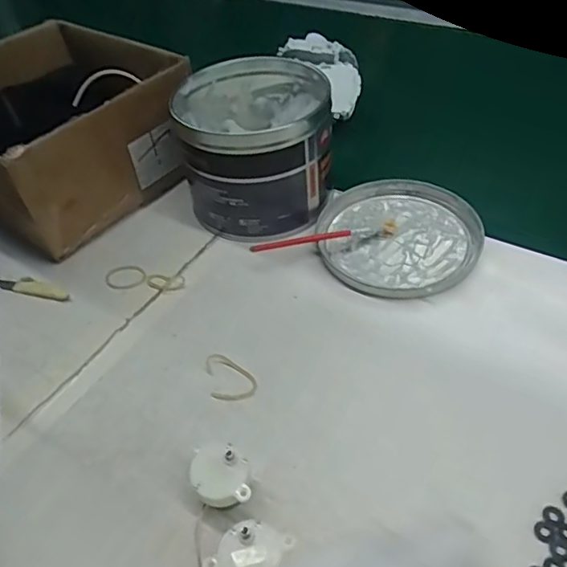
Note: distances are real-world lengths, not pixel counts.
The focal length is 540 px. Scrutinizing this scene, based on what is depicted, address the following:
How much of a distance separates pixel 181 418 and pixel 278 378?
0.07m

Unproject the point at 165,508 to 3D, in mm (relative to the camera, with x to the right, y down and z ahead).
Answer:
(-67, 127, 303)

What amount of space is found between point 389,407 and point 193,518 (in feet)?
0.44

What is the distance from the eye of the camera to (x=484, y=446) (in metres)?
0.32

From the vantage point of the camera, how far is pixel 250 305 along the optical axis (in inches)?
15.77

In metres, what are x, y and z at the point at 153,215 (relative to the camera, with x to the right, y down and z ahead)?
(-0.120, -0.063, 0.497)

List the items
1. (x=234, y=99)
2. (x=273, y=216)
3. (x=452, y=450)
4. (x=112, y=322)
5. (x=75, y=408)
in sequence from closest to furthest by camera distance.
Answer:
1. (x=452, y=450)
2. (x=75, y=408)
3. (x=112, y=322)
4. (x=273, y=216)
5. (x=234, y=99)

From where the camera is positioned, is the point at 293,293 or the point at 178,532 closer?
the point at 178,532

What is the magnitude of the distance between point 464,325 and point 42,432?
0.29 metres

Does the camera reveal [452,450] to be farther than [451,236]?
No

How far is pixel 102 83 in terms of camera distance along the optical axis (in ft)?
1.75

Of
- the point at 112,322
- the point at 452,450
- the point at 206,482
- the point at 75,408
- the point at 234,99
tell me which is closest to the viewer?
the point at 206,482

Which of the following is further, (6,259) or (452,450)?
(6,259)

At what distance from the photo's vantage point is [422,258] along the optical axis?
0.43m

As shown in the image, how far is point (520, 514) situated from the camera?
0.28 m

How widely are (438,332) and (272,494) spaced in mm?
159

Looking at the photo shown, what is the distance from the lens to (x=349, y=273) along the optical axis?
0.42 m

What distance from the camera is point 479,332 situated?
37.5cm

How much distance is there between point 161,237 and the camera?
18.47 inches

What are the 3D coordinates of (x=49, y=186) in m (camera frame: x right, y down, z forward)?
(-0.181, -0.075, 0.415)

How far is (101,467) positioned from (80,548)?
0.05 meters

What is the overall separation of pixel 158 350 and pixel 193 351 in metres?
0.03

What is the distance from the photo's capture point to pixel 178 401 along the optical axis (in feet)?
1.15
